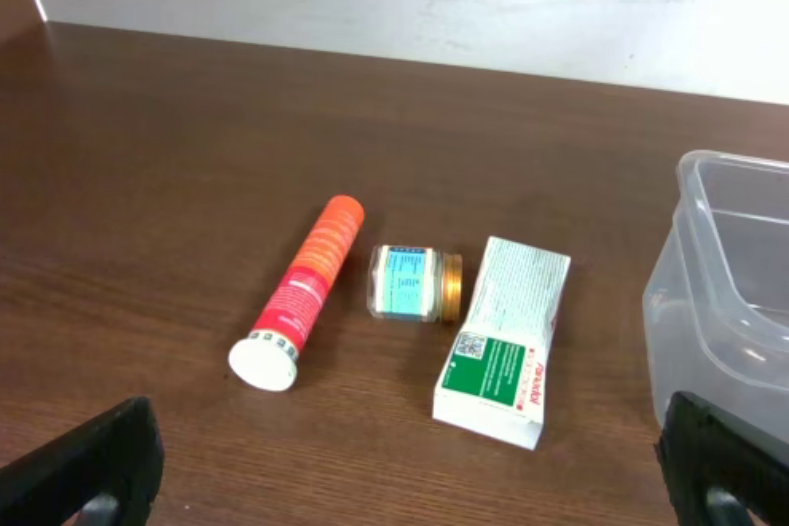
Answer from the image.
### will need to grip the small jar at (412,271), how wide is it
Answer in mm.
about 50 mm

